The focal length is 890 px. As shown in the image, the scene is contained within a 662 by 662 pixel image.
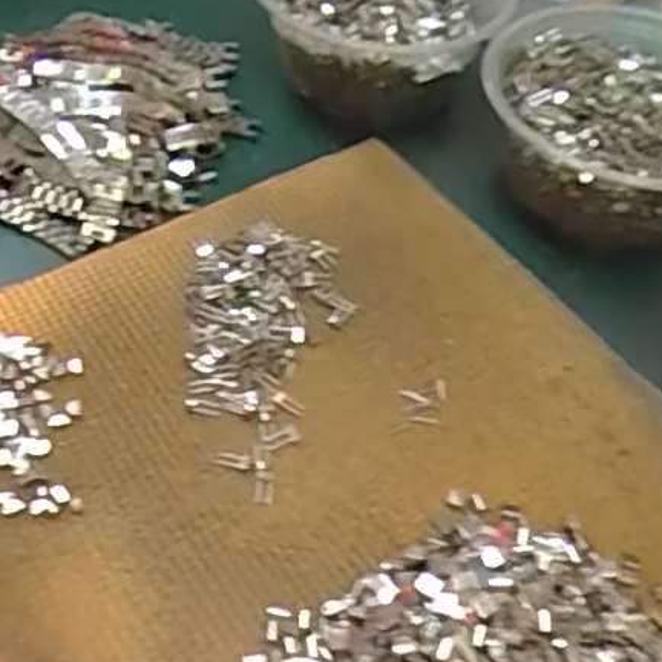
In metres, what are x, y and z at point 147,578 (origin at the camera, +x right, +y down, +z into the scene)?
(-0.060, 0.082, 0.296)

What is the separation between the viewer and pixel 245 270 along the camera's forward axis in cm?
37.7

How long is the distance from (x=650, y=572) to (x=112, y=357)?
21.4 cm

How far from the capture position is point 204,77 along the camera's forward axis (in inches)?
18.32

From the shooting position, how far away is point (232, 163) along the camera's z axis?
17.43 inches

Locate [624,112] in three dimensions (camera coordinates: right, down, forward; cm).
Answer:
(12.8, -9.5, 38.3)

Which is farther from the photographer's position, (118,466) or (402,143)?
(402,143)

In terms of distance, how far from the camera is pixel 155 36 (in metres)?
0.461

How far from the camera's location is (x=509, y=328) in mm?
373

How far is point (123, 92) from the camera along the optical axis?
0.420 meters

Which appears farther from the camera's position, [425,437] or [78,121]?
[78,121]

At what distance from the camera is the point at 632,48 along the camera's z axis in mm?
428

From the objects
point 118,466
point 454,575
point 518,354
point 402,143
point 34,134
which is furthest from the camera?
point 402,143

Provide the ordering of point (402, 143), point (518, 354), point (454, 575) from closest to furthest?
point (454, 575) → point (518, 354) → point (402, 143)

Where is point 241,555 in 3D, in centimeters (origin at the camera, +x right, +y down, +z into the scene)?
(-3.0, 7.6, 30.5)

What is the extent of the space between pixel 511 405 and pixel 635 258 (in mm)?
116

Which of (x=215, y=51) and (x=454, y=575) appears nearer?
(x=454, y=575)

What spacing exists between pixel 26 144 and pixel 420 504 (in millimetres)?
246

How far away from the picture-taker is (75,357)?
345 millimetres

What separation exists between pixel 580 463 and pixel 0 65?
1.146 feet

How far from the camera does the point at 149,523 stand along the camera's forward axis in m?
0.309

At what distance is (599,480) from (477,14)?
0.844ft

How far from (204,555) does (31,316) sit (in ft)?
0.415
